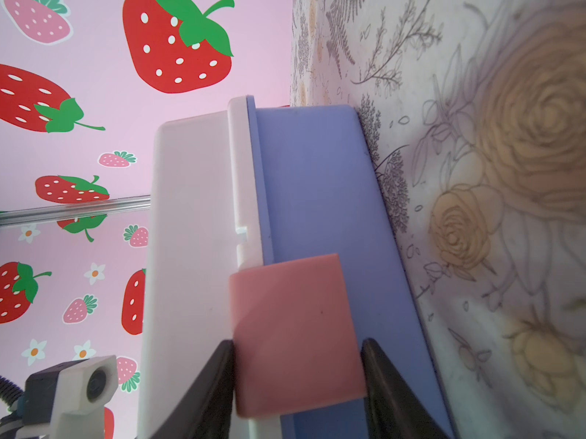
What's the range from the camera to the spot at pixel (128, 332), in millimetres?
752mm
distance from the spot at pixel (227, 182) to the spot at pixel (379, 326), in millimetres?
98mm
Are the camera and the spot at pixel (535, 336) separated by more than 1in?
yes
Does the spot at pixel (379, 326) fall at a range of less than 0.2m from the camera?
yes
